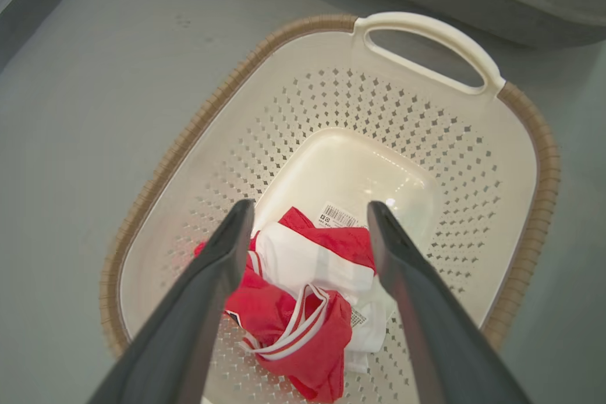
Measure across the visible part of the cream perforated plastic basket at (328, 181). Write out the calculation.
Real span ≈ 27.7 cm
Edges: (145, 185), (558, 178)
Span in the image = √((558 − 145)² + (185 − 178)²) = 413 px
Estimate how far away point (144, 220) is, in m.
0.208
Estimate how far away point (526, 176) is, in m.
0.196
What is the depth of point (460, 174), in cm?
28.0
